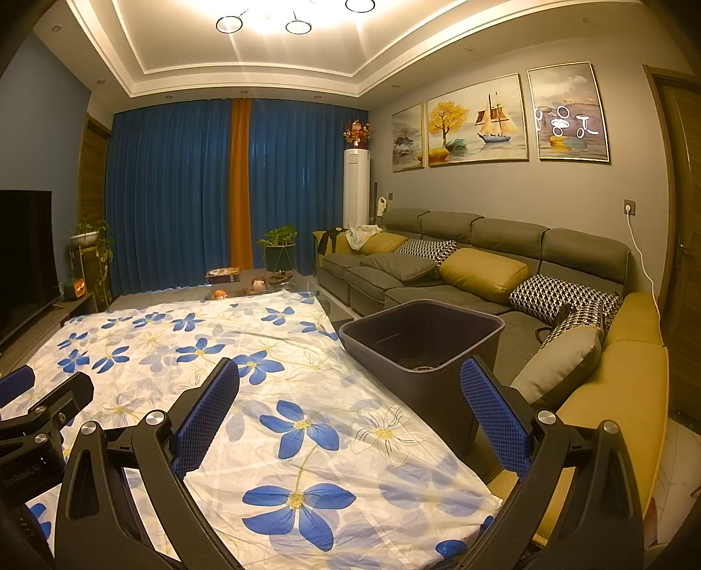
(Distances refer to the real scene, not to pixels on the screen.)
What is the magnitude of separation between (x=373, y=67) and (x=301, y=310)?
10.180 ft

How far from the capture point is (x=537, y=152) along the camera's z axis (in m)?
1.454

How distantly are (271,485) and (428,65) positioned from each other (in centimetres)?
306.3

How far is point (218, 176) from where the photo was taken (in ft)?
9.342

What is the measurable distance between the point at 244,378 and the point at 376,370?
209 mm

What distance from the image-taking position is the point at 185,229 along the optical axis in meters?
2.823

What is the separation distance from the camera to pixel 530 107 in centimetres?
137.3

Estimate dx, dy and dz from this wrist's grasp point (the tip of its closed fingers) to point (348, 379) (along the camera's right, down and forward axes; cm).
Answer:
(0.0, 10.6, 27.1)

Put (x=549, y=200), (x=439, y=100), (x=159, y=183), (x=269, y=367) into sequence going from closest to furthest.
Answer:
(x=269, y=367) → (x=549, y=200) → (x=439, y=100) → (x=159, y=183)

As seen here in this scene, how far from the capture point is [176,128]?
2428 mm

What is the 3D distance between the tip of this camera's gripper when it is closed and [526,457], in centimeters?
9.1

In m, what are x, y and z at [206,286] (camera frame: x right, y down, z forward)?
(-1.741, -0.006, 3.001)

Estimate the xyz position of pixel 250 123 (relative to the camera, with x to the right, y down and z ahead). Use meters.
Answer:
(-1.242, -2.065, 2.826)

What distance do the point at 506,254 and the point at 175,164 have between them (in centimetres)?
357.1

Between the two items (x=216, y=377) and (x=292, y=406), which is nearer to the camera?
(x=216, y=377)

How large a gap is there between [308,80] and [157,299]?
3.152 metres

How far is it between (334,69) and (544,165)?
100.59 inches

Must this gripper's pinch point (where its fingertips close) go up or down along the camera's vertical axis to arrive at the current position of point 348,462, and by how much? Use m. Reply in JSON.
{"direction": "down", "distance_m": 0.152}

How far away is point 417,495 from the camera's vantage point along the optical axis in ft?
0.654

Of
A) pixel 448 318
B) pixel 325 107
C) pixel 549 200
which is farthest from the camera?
pixel 325 107

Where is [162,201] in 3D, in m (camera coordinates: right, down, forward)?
(-2.256, -1.031, 2.605)

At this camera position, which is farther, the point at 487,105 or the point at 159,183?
the point at 159,183

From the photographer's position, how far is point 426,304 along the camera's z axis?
574mm

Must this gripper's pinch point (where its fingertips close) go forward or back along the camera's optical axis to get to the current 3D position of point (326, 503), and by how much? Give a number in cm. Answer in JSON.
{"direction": "forward", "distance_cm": 6.6}

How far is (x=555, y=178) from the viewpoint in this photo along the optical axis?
1.377 m

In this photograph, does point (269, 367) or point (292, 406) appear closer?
point (292, 406)

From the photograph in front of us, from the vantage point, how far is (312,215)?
11.387ft
